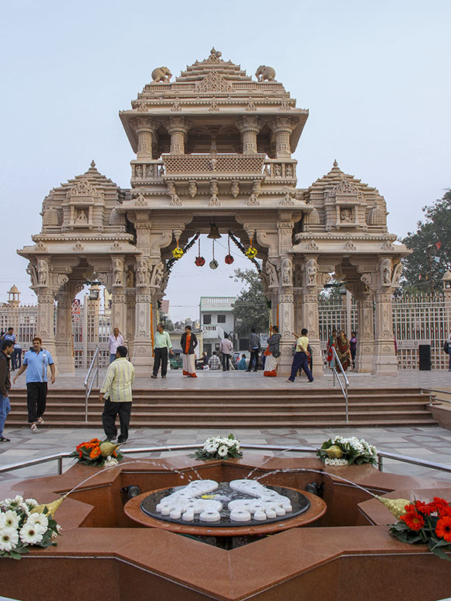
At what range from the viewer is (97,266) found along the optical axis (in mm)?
15782

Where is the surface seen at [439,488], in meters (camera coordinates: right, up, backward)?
(1.61, -1.41, -3.97)

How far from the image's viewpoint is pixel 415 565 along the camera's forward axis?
2.87m

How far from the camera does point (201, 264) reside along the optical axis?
17.9 m

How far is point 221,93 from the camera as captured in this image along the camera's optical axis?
16.6 m

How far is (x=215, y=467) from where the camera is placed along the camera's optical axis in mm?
4735

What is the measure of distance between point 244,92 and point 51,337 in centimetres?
956

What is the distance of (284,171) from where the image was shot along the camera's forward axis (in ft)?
53.2

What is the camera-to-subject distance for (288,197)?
51.3 ft

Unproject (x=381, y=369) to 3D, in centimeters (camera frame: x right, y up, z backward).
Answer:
(462, -203, -1561)

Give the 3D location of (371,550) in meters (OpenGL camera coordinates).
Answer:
(0.80, -1.36, -2.89)

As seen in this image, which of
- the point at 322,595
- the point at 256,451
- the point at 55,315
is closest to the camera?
the point at 322,595

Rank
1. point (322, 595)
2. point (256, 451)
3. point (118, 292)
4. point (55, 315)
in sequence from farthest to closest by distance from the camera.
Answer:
1. point (55, 315)
2. point (118, 292)
3. point (256, 451)
4. point (322, 595)

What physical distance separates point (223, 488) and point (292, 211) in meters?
12.4

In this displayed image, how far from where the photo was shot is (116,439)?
27.2 ft

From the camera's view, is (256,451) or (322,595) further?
(256,451)

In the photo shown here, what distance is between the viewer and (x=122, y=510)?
4.41 m

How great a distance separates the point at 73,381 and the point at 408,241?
96.6 ft

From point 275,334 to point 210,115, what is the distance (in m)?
7.08

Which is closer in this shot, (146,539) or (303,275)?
(146,539)

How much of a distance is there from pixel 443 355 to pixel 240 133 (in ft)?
36.0

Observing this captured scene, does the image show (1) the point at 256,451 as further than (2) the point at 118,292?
No

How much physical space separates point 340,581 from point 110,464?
2.44m
